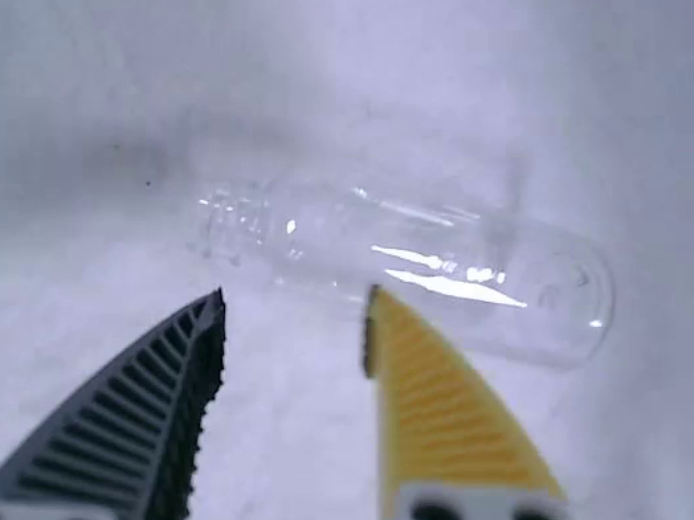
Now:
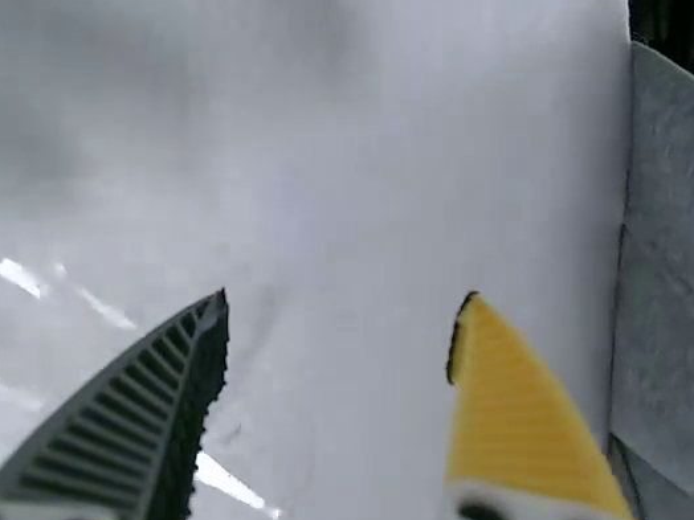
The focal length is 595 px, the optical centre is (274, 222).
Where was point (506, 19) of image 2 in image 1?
out of view
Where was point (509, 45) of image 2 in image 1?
out of view
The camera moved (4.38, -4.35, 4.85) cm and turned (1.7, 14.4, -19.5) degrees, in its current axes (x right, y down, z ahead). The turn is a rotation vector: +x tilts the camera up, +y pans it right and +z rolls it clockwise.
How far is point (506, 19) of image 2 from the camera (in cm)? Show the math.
In image 1: out of view, so can't triangulate
Estimated depth ≈ 23.6 cm
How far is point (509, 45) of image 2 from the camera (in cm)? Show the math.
In image 1: out of view, so can't triangulate
Estimated depth ≈ 24.1 cm
